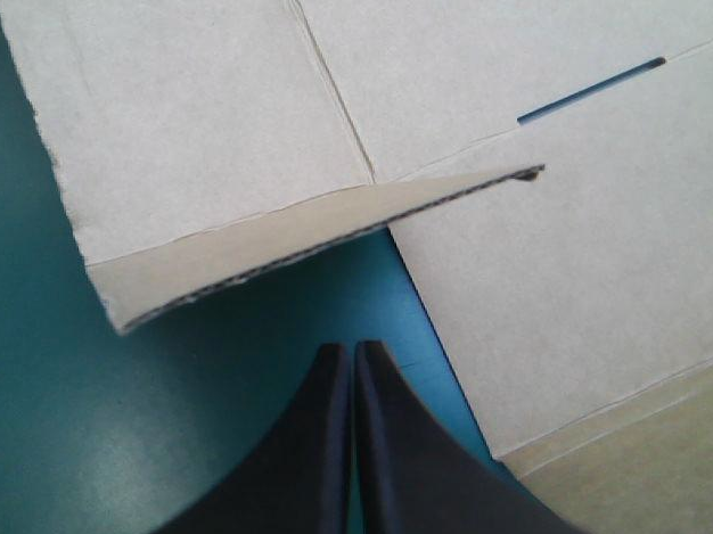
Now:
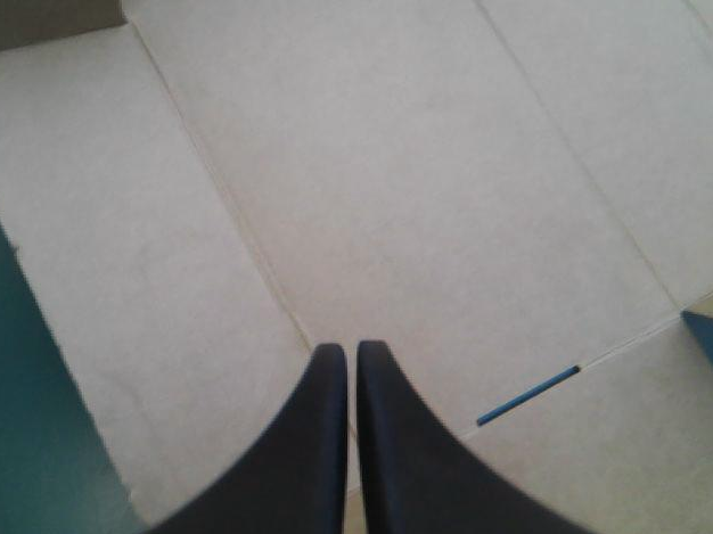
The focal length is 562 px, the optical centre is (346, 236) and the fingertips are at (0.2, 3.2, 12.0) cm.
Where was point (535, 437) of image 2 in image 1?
[598, 141]
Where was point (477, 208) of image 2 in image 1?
out of view
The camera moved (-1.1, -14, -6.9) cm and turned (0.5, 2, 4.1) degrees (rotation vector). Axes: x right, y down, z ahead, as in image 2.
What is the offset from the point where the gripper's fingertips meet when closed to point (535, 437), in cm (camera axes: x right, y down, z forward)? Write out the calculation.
In image 1: (598, 141)
Lens distortion: small
With the camera's turn undone = (598, 141) rotated by (-0.5, -2, -4.1) degrees = (567, 131)
Disparity in y = 131 - 437 = -306 px
Pixels from centre = 131 - 236 = -105 px
Depth = (focal length · move down - pixels from centre · move ahead) / disparity = (562 · (-14) - (-105) · (-6.9)) / (-306) = (-7868 - 724.5) / (-306) = -8592.5 / (-306) = 28.1 cm
Right of the camera = (x - centre x) · depth / focal length = (535 - 346) · 28.1 / 562 = 9.5 cm
Down from the camera = (y - centre y) · depth / focal length = (437 - 236) · 28.1 / 562 = 10.1 cm
Offset = (right, down, depth) - fingertips = (9.5, 10.1, 28.1) - (0.2, 3.2, 12.0) = (9.3, 6.9, 16.1) cm
If I closed now, would that point be between the fingertips? no
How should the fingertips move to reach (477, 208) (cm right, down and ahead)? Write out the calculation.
In image 1: out of view, so can't triangulate
Estimated depth ≈ 30.3 cm
Right of the camera = (x - centre x) · depth / focal length = (477 - 346) · 30.3 / 562 = 7.1 cm
Down from the camera = (y - centre y) · depth / focal length = (208 - 236) · 30.3 / 562 = -1.5 cm
Offset = (right, down, depth) - fingertips = (7.1, -1.5, 30.3) - (0.2, 3.2, 12.0) = (6.9, -4.7, 18.3) cm
If I closed now, would that point be between the fingertips? no
